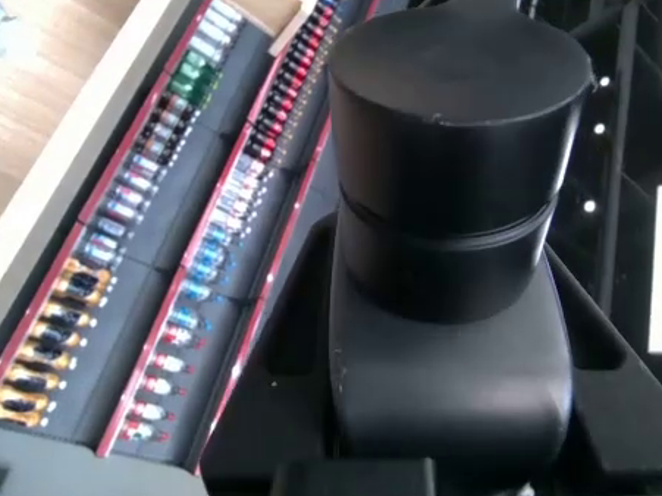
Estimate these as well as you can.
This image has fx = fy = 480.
How far into the scene is the surface at <445, 275>, counting from the camera?
6.7 centimeters
Compute the depth of the surface at <342, 313> in camera coordinates.
7.7 centimeters
Camera-to-surface at <392, 430> range?
6.9 centimeters
The surface at <417, 370> — depth?
6.9 centimeters
Could you check if the surface at <351, 389> is closer to the camera than 10 centimeters? Return a boolean.
True
Let me know the depth of the surface at <593, 442>.
6.4 centimeters
Based on this photo, what's the distance between the surface at <445, 275> and the surface at <417, 370>?
1.5 centimeters
Report the depth value at the surface at <452, 254>.
6.6 centimeters
